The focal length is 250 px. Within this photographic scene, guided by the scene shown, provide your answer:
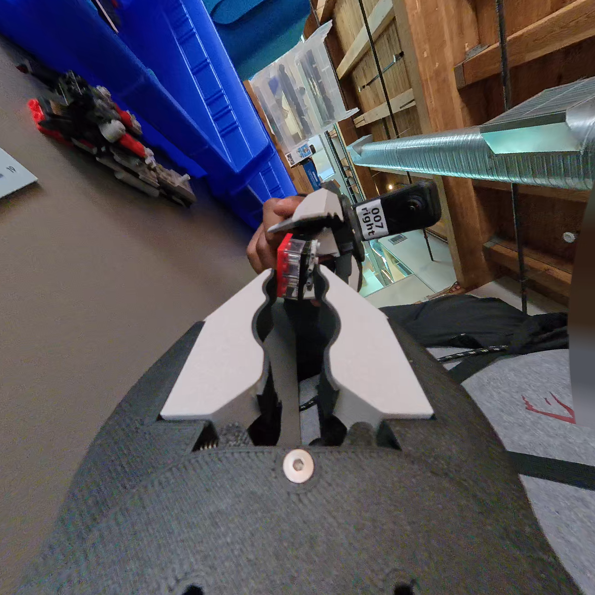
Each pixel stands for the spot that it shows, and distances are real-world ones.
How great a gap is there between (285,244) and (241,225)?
0.305 metres

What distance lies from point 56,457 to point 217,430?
6.5 cm

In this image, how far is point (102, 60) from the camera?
0.503 feet

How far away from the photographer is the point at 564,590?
0.129 ft

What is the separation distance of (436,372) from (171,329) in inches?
5.81

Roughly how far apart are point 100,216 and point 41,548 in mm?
147

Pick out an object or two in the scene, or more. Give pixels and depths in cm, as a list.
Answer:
- small lego block (284, 269): 13.9 cm

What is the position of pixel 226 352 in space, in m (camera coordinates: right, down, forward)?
(-0.023, 0.018, 0.081)

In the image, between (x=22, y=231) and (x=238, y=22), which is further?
(x=238, y=22)

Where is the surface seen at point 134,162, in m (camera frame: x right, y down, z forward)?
(-0.110, -0.091, 0.168)

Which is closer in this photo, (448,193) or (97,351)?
(97,351)

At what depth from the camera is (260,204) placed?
370 millimetres

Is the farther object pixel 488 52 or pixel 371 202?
pixel 488 52

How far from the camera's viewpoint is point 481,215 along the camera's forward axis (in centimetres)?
376.5

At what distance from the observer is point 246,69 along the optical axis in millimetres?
524

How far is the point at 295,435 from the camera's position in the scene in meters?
0.251

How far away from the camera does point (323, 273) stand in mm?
125

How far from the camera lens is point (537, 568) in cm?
4.1
